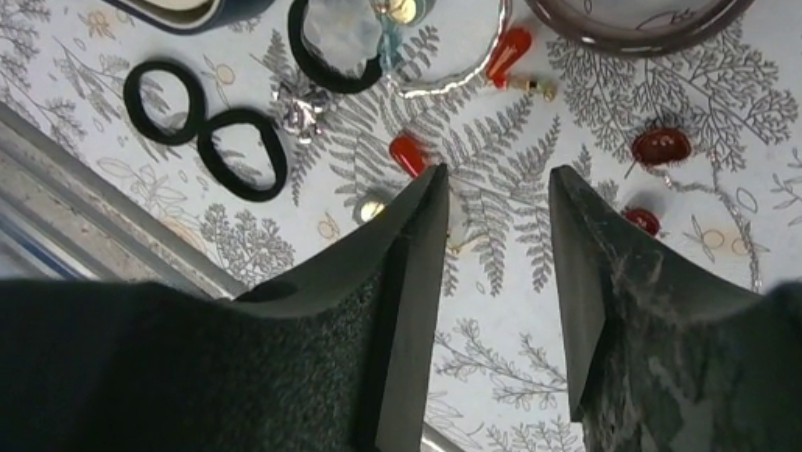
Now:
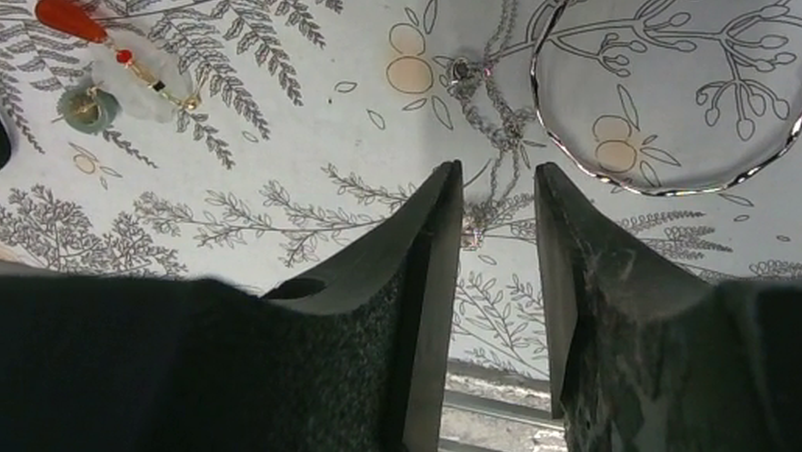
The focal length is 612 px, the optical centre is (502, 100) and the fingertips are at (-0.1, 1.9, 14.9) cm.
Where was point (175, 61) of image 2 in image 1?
[463, 218]
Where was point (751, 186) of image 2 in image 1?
out of view
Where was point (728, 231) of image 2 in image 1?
out of view
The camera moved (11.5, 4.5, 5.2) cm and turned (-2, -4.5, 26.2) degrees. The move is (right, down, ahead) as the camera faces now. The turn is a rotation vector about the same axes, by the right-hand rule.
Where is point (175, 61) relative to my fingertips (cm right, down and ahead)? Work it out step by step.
In image 1: (463, 218)
Lens distortion: small
Without the rotation = (463, 218) rotated by (2, 4.5, -26.2) degrees = (561, 191)
Shift in x = 561 - 175 = 386 px
Pixels from centre = 561 - 502 = 59 px
Depth = (focal length · move right - pixels from centre · move ahead) / shift = (612 · 11.5 - 59 · 5.2) / 386 = (7038 - 306.8) / 386 = 6731.2 / 386 = 17.4 cm
Right of the camera = (x - centre x) · depth / focal length = (175 - 502) · 17.4 / 612 = -9.3 cm
Down from the camera = (y - centre y) · depth / focal length = (61 - 100) · 17.4 / 612 = -1.1 cm
From the fingertips = (right, down, depth) - fingertips = (-9.3, -1.1, 17.4) - (-0.1, 1.9, 14.9) = (-9.2, -3.0, 2.5) cm
Is that point where the fingertips would close? no
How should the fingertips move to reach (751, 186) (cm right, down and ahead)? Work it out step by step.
In image 1: out of view, so can't triangulate
Depth by eye ≈ 15.6 cm
Right of the camera = (x - centre x) · depth / focal length = (751 - 502) · 15.6 / 612 = 6.3 cm
Down from the camera = (y - centre y) · depth / focal length = (186 - 100) · 15.6 / 612 = 2.2 cm
From the fingertips = (right, down, depth) - fingertips = (6.3, 2.2, 15.6) - (-0.1, 1.9, 14.9) = (6.4, 0.3, 0.7) cm
Is that point where the fingertips would close? no
